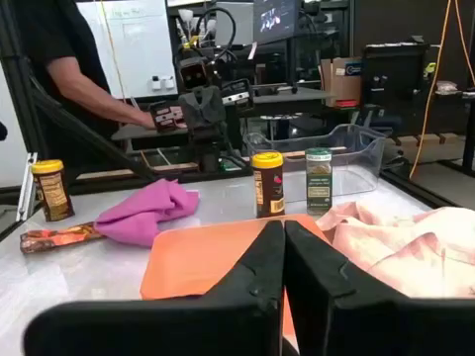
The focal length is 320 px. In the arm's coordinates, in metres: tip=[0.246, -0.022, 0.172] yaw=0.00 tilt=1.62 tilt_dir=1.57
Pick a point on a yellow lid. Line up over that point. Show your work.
Yellow lid: at (267, 159)
Spot straight below the gripper: below the picture
Error right in the picture ≈ 0.005 m
Error up in the picture ≈ 0.390 m
Picture right, in the arm's axes = (cos(yaw), sin(yaw)) = (cos(0.00), sin(0.00)) = (1.000, 0.000)
Picture up, in the arm's axes = (-sin(yaw), cos(yaw)) = (0.000, 1.000)
Move = error right × picture right + error up × picture up = 0.005 × (1.000, 0.000) + 0.390 × (0.000, 1.000) = (0.005, 0.390) m
Goal = tip + move = (0.246, -0.022) + (0.005, 0.390) = (0.251, 0.368) m
Length of the move = √(0.005² + 0.390²) = 0.390 m
Lined up before moving (within 0.02 m)? 0.390 ≥ 0.02, so no
